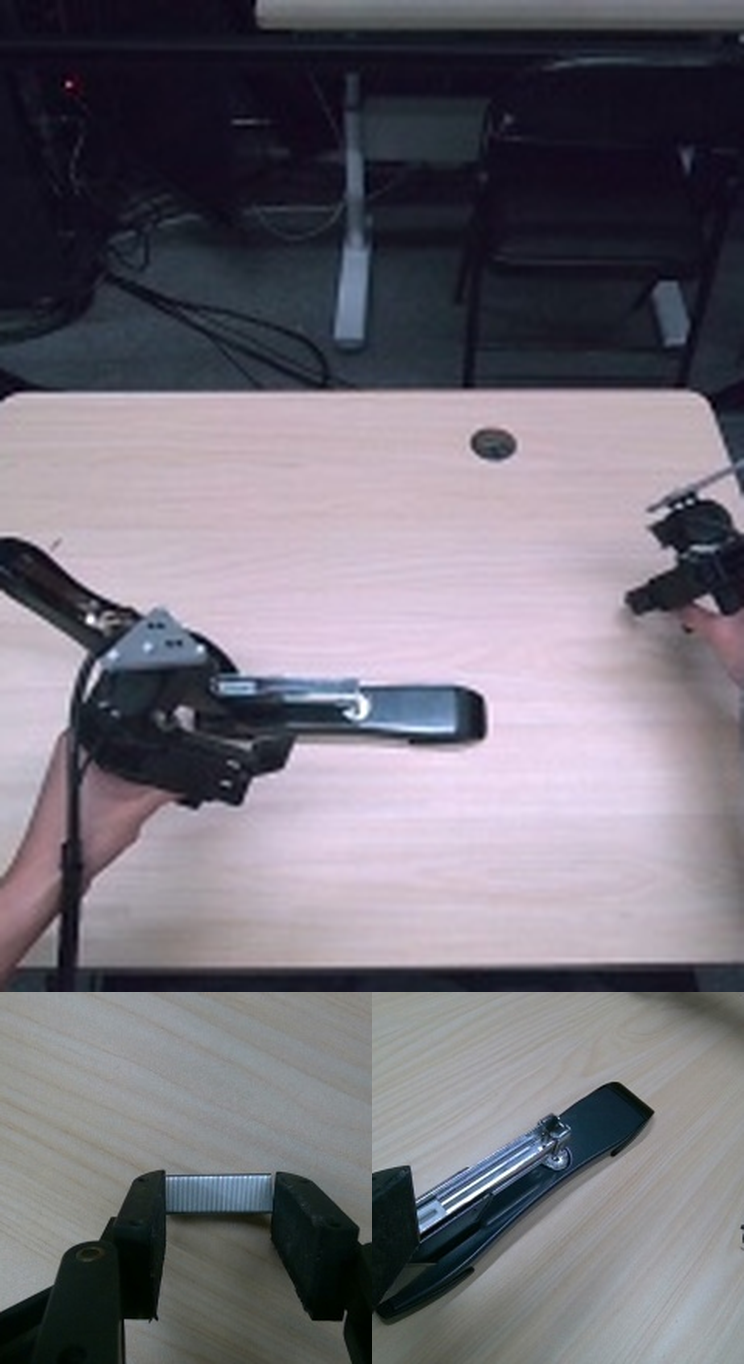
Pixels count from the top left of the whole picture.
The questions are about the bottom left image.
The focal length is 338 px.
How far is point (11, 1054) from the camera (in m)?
0.127
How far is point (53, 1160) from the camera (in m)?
0.121
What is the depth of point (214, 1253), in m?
0.115
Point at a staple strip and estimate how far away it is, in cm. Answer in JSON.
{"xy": [217, 1194], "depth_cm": 9.3}
